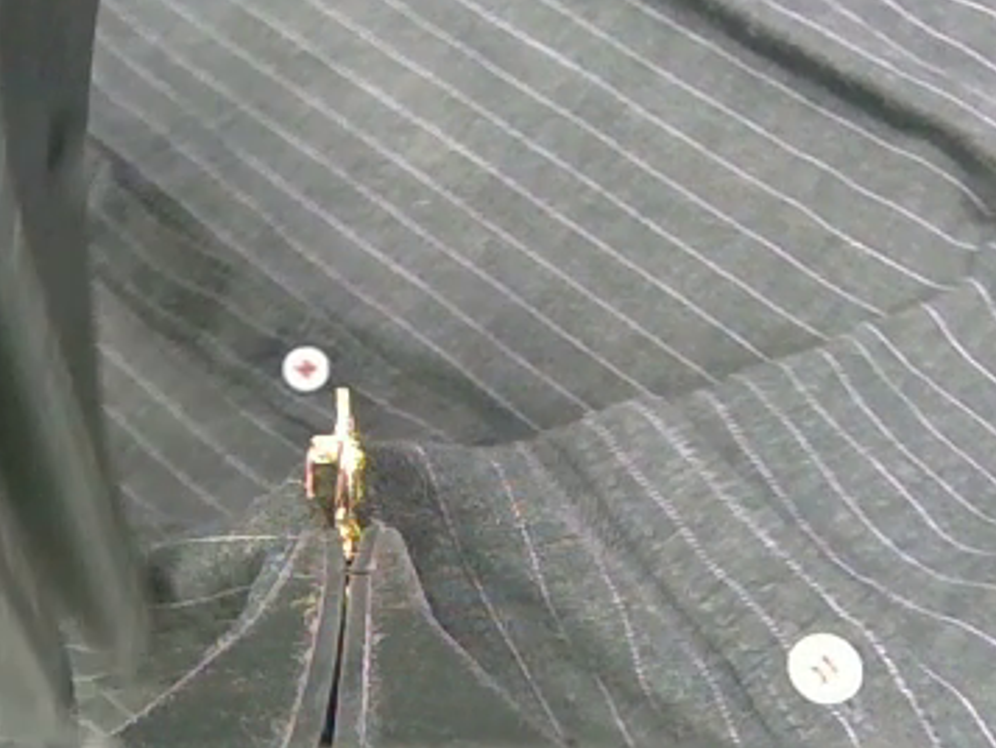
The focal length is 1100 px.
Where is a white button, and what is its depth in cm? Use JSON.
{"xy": [824, 665], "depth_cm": 22.9}
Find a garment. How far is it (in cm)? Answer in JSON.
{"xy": [763, 196], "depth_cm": 26.9}
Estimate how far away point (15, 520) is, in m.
0.150
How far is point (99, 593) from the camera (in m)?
0.159
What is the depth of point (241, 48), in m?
0.309
